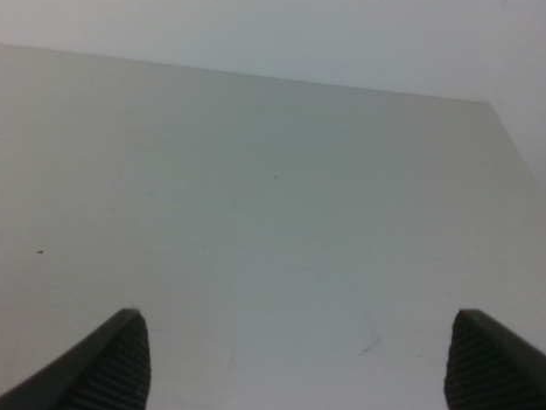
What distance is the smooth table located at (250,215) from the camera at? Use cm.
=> Approx. 39.6 centimetres.
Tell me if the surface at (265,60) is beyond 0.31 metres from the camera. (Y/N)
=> Y.
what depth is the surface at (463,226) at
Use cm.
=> Approx. 41.2 centimetres.
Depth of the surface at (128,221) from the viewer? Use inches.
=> Approx. 14.8 inches.
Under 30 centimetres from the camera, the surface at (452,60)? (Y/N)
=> N.
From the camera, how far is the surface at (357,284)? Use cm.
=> Approx. 34.5 centimetres.
